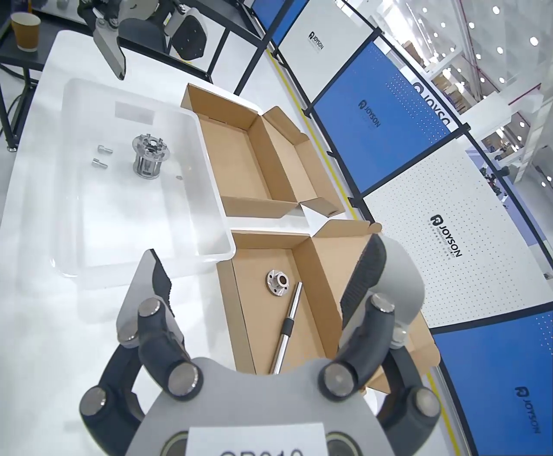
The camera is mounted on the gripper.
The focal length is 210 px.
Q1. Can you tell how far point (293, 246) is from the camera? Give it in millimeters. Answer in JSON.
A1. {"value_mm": 484}

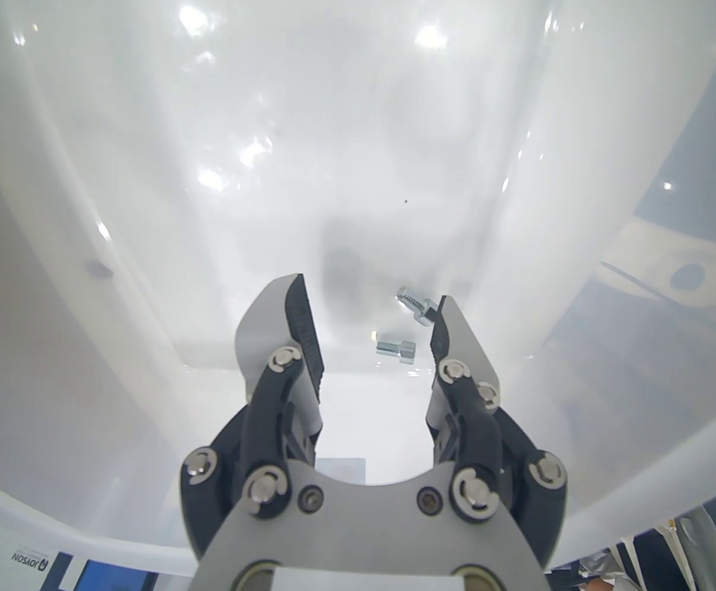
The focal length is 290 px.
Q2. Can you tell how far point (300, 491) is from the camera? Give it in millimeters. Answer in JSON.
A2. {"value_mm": 59}

